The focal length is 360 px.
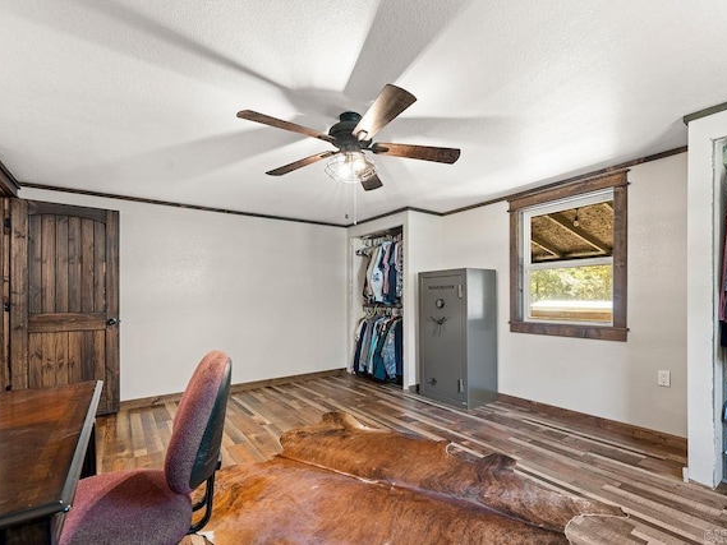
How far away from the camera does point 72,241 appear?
141 inches

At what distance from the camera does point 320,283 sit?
17.3ft

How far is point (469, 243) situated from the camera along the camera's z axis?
430cm

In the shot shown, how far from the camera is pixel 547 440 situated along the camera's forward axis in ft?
9.27

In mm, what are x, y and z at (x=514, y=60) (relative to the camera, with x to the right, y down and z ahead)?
(678, -950, 1612)

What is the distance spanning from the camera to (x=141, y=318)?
3.99 m

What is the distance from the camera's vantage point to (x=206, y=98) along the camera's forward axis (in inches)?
77.5

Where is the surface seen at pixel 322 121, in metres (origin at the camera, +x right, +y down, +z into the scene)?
(-0.24, -0.91, 2.20)

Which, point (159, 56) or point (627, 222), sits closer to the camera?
point (159, 56)

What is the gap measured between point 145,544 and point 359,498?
1382mm

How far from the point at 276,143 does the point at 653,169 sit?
113 inches

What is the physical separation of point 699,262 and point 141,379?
487cm

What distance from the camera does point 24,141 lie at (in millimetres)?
2530

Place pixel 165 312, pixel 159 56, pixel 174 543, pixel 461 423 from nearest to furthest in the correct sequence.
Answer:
pixel 174 543
pixel 159 56
pixel 461 423
pixel 165 312

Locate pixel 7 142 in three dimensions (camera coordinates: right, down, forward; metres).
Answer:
(-2.40, -0.88, 2.54)

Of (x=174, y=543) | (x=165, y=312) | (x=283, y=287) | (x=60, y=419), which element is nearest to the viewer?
(x=174, y=543)

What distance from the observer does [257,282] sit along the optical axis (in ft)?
15.6

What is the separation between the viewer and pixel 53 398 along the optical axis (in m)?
1.53

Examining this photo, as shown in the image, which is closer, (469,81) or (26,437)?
(26,437)

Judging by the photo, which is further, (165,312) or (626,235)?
(165,312)

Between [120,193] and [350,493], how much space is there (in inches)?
141

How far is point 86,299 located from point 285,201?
7.05ft

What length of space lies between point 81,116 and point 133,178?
1.21m
